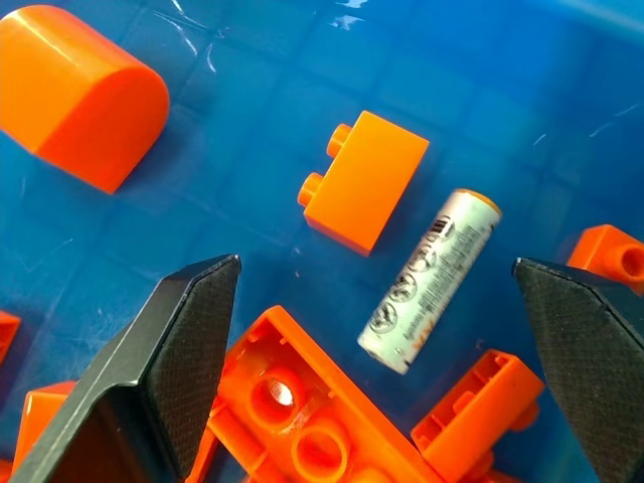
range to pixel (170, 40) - 0.129m
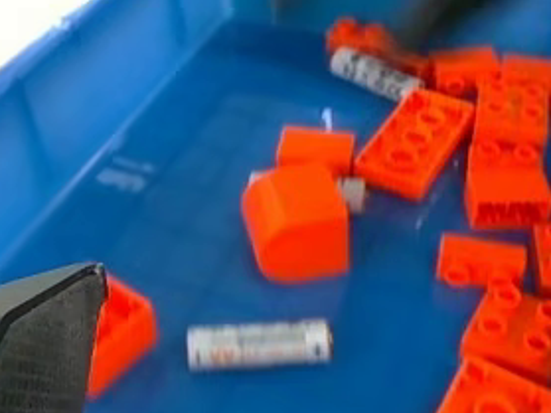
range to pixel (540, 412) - 0.214m
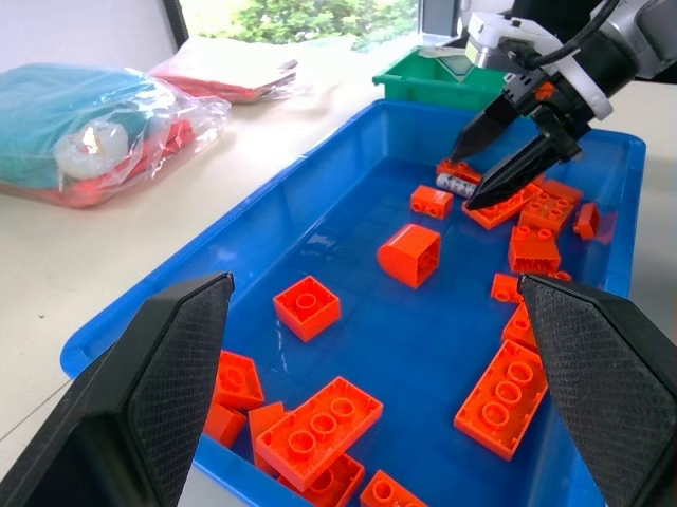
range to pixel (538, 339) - 0.095m
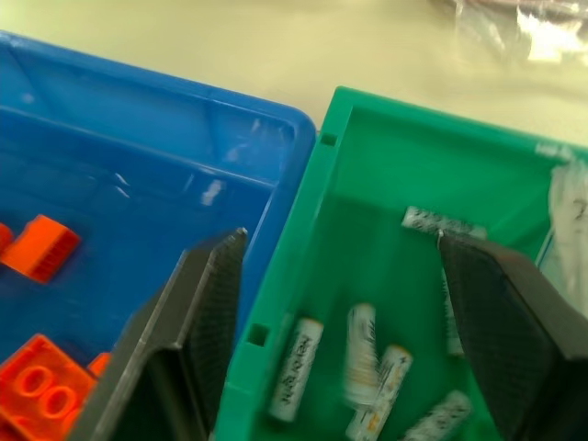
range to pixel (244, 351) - 0.119m
